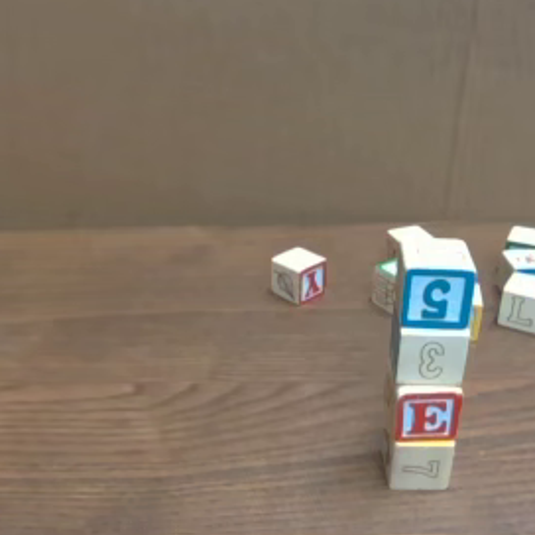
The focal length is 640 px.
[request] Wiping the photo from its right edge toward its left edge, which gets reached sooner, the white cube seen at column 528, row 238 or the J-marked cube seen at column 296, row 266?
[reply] the white cube
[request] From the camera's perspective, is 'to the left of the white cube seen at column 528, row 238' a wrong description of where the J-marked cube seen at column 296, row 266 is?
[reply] no
